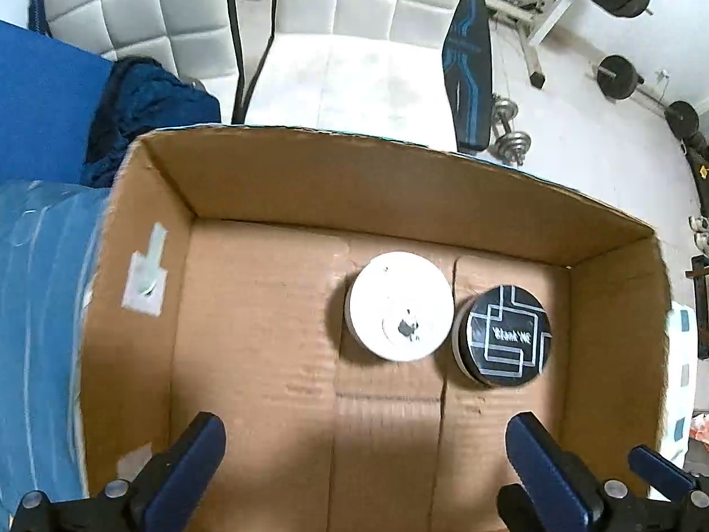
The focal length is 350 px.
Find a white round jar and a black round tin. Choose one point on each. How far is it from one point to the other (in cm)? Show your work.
White round jar: at (399, 314), depth ≈ 22.9 cm
Black round tin: at (504, 335), depth ≈ 23.8 cm
Offset in the image plane ≈ 8.0 cm
Depth offset = 23.8 − 22.9 = 0.9 cm
Straight-line distance = √(offset in the image plane² + depth offset²) = √(8.0² + 0.9²) = 8.1 cm
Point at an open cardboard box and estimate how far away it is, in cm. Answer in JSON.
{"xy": [145, 325], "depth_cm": 18.8}
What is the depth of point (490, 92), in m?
0.991
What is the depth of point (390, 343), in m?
0.228
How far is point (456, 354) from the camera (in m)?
0.251
